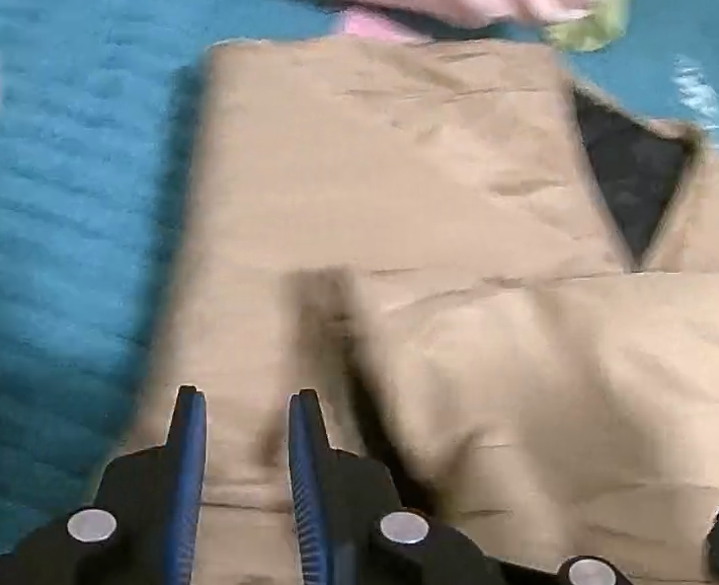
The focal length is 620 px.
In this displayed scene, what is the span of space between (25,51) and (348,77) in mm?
163

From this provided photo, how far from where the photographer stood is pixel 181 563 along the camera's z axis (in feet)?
0.25

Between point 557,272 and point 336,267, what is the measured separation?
0.360 feet

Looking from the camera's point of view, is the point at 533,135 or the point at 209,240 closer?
the point at 209,240

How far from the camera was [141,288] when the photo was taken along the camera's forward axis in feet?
0.80

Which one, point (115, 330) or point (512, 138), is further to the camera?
point (512, 138)

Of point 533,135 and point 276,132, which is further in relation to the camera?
point 533,135

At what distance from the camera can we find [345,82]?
27.7 centimetres

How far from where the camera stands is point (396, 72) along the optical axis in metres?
0.29

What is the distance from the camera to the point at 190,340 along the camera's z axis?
0.20 m

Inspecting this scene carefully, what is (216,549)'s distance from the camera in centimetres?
18.3

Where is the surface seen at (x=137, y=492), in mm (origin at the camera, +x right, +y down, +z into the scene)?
(-32, 30, 85)

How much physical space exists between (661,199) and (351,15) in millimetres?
209

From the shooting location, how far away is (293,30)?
0.32m

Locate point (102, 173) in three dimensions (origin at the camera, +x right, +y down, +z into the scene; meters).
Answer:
(-0.113, -0.052, 0.256)

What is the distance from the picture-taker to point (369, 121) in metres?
0.27

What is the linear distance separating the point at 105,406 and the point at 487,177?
19.4 cm

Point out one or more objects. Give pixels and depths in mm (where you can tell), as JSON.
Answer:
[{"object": "sleeve", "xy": [600, 350]}, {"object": "teal bedspread", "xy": [52, 228], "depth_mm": 240}]
